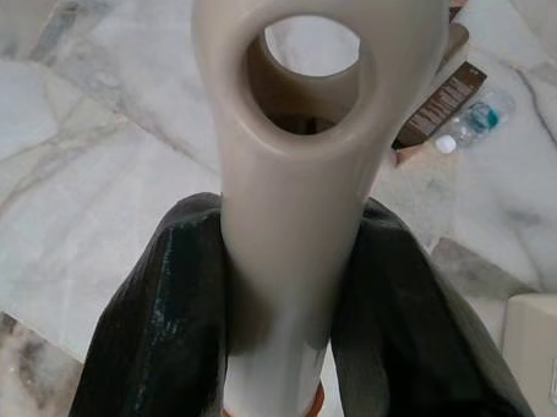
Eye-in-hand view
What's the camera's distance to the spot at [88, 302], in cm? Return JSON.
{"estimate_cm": 74.7}
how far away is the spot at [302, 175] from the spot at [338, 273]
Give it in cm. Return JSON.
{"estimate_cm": 2.0}
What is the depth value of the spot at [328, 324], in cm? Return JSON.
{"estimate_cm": 8.5}
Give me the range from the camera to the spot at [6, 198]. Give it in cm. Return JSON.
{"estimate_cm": 81.5}
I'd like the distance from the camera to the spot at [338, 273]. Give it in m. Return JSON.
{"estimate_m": 0.075}
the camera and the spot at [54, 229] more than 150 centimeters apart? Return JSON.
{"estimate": false}
